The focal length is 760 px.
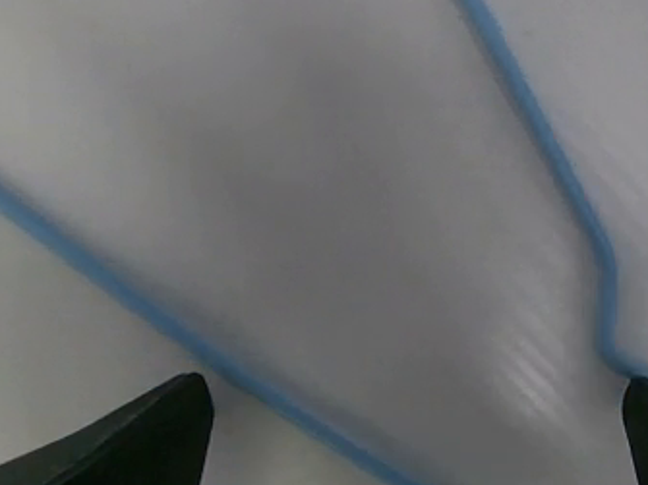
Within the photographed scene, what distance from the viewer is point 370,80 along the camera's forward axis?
0.500ft

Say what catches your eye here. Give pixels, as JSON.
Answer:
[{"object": "blue hanger wire", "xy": [294, 410]}]

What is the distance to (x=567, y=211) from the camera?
148 millimetres

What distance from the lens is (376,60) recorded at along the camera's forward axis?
15.2cm

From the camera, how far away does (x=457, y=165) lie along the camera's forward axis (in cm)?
15.0

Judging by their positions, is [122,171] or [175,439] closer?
[175,439]

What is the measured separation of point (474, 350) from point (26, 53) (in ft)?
0.349

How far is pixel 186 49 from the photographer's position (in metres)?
0.157

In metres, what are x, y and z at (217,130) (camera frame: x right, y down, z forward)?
(-0.020, -0.022, 0.156)

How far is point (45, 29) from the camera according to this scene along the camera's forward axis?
0.524 feet

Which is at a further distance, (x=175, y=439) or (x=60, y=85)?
(x=60, y=85)

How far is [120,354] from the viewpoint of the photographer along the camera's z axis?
0.515 ft

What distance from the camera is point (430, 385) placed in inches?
5.90

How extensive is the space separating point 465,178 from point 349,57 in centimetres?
3.3

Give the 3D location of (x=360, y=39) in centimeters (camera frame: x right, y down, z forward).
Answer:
(0.8, -4.0, 15.3)

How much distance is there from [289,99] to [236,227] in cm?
2.7
